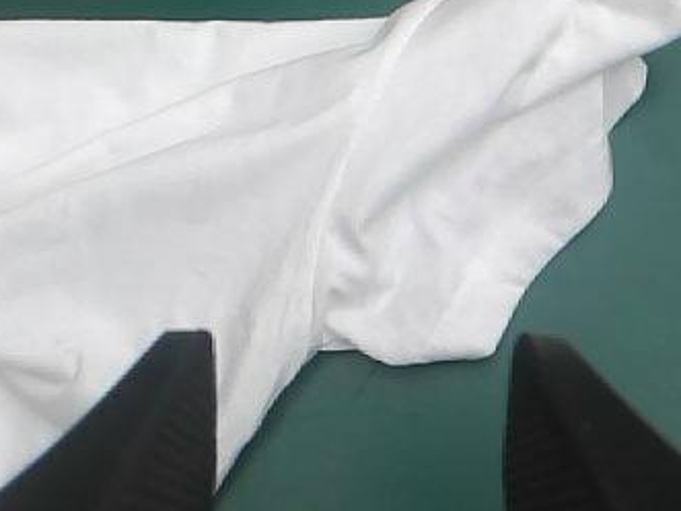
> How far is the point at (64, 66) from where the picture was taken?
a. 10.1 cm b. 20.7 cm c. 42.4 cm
c
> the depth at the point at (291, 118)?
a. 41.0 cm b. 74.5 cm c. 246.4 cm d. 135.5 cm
a
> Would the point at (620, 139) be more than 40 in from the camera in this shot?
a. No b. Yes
a
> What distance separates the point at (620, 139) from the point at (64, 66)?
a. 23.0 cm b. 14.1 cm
a
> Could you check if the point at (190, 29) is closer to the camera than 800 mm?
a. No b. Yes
b
